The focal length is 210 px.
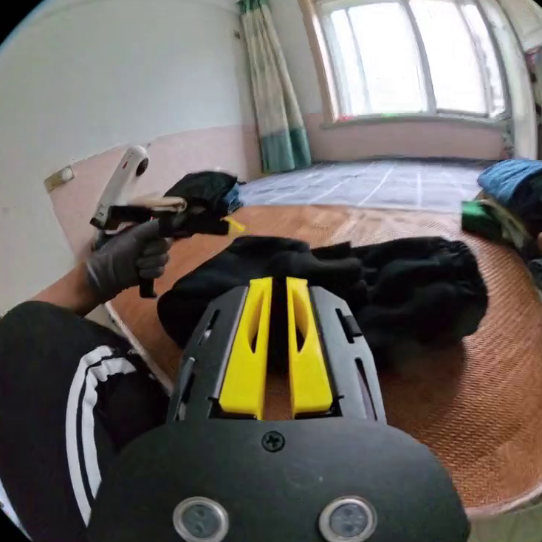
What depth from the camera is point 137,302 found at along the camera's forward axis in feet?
1.40

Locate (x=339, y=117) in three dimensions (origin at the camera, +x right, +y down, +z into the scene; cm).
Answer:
(68.2, -164.8, 178.0)

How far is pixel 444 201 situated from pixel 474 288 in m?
0.64

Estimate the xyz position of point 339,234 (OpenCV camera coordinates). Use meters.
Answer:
(0.171, -0.094, 0.498)

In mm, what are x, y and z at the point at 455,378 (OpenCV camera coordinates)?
(189, 109, 139)

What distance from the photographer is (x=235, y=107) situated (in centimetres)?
174.0

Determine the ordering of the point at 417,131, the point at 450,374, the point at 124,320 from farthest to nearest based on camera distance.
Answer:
the point at 417,131 > the point at 124,320 > the point at 450,374

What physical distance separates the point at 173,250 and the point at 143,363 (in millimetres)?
441

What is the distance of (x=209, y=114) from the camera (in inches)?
61.33

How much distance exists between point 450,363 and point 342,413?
207 mm

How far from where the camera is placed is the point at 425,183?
0.80 metres

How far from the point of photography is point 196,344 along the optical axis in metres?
0.08

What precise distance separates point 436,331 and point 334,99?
8.085ft

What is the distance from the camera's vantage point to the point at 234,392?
61 mm

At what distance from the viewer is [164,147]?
52.84 inches

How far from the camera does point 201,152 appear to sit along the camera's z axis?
5.260 ft

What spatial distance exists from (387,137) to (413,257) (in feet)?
6.66

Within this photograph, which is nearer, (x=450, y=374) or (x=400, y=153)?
(x=450, y=374)

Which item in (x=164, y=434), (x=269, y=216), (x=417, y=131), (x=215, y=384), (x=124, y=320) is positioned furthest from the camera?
(x=417, y=131)

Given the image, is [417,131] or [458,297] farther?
[417,131]

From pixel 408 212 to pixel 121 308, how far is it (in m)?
0.83

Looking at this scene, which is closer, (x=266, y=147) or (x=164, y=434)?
(x=164, y=434)

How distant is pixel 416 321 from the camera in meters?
0.17
